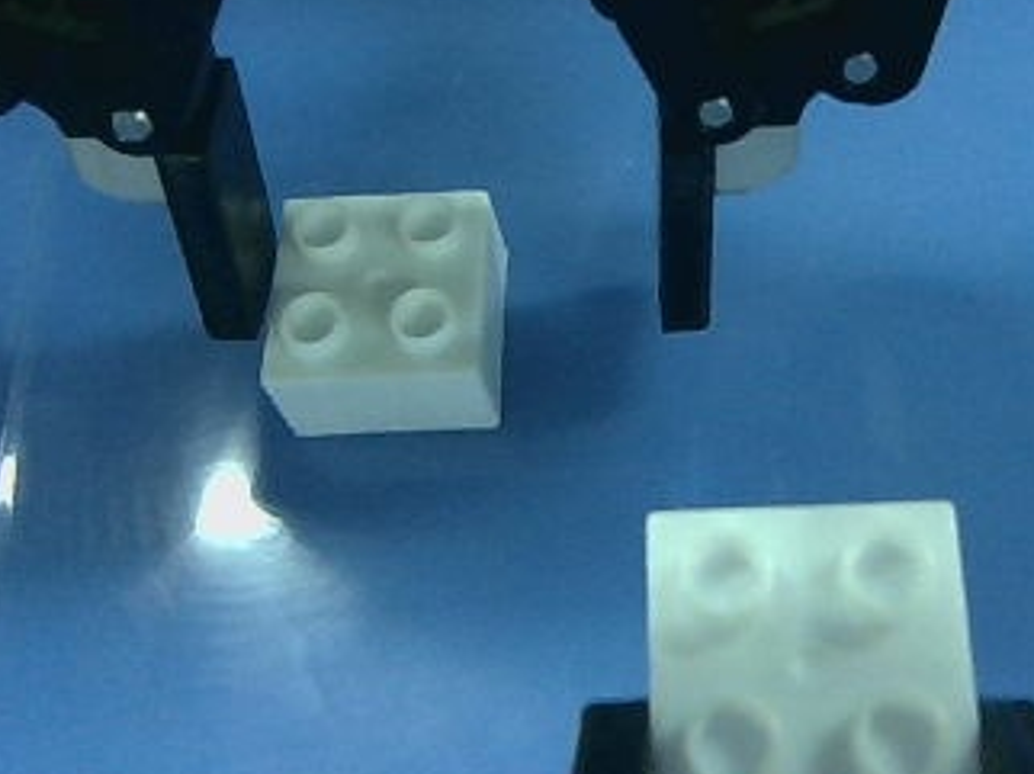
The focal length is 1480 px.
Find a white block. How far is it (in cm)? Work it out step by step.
Position in the image: (810, 643)
Edges: (652, 677), (970, 666)
Size in pixels = √((970 − 652)² + (677 − 666)²) = 318 px
True size ≈ 3.1 cm
Distance from the camera = focal length × true size / size in pixels = 1480 × 3.1 / 318 = 14.4 cm
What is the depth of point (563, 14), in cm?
27.2
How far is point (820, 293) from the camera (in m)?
0.239
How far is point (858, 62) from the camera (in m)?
0.190
